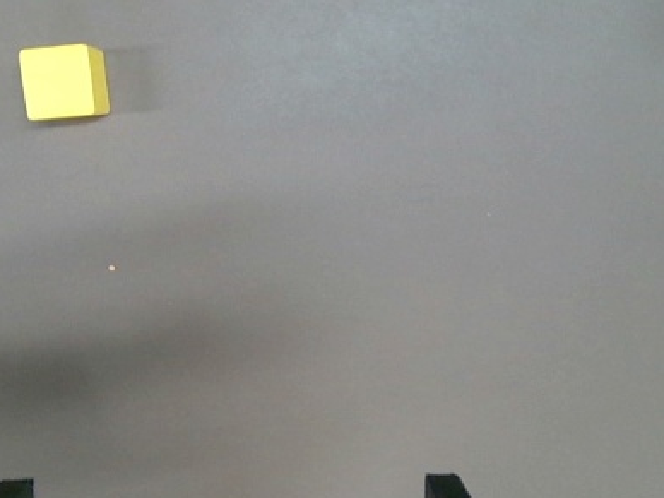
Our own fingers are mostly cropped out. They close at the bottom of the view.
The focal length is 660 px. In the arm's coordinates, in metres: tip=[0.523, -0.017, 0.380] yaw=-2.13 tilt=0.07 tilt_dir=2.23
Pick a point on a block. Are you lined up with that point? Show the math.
Block: at (64, 83)
Spot straight below the gripper: (268, 232)
Gap right in the picture ≈ -0.143 m
Gap up in the picture ≈ 0.119 m
Picture right, in the arm's axes = (cos(yaw), sin(yaw)) = (cos(-2.13), sin(-2.13)) = (-0.531, -0.848)
Picture up, in the arm's axes = (-sin(yaw), cos(yaw)) = (0.848, -0.531)
Move = gap right * picture right + gap up * picture up = -0.143 * (-0.531, -0.848) + 0.119 * (0.848, -0.531) = (0.177, 0.058) m
Goal = tip + move = (0.523, -0.017) + (0.177, 0.058) = (0.700, 0.041) m
Length of the move = sqrt(0.177^2 + 0.058^2) = 0.186 m
Lined up (within 0.02 m)? 0.186 >= 0.02, so no
